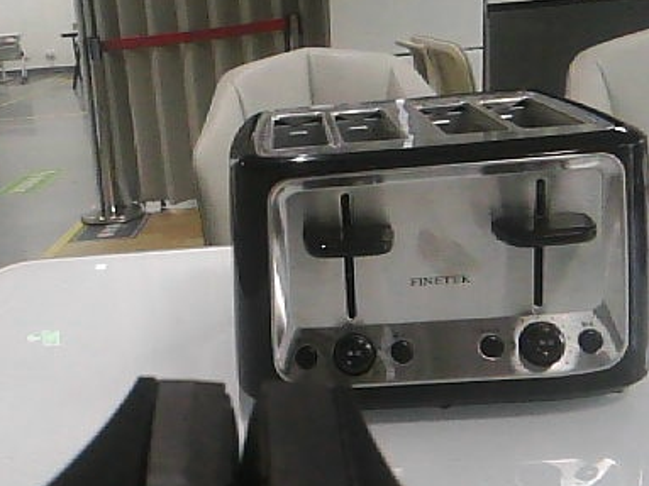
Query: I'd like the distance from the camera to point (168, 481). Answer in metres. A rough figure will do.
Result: About 0.09 metres
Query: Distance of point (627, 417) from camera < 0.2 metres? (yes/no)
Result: No
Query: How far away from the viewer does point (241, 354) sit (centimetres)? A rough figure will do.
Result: About 54 centimetres
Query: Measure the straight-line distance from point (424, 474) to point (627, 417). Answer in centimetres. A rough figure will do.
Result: About 14 centimetres
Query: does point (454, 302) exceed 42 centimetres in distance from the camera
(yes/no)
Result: Yes
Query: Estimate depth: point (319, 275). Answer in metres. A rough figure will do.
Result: About 0.52 metres
